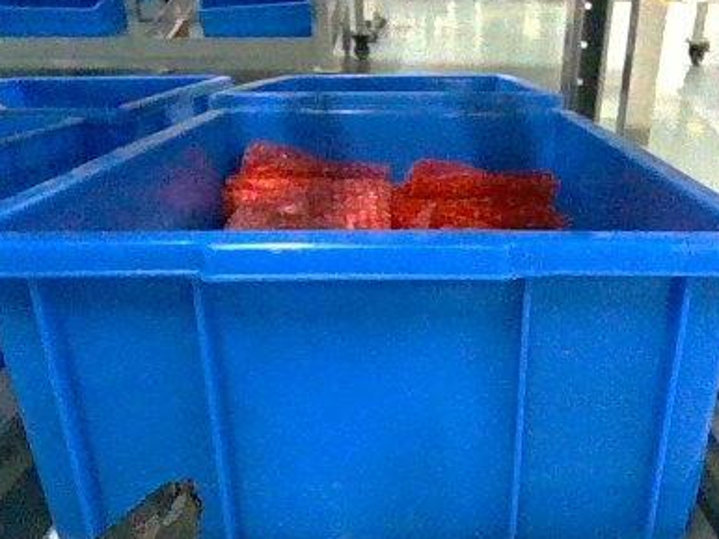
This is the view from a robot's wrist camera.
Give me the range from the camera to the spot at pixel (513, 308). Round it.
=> Roughly 30 centimeters.
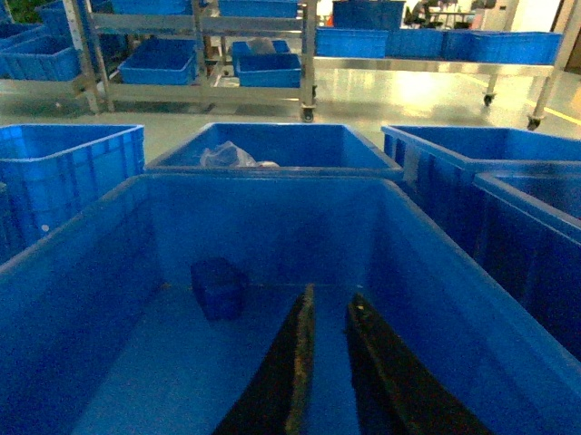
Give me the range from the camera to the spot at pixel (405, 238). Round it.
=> Roughly 37 centimeters.
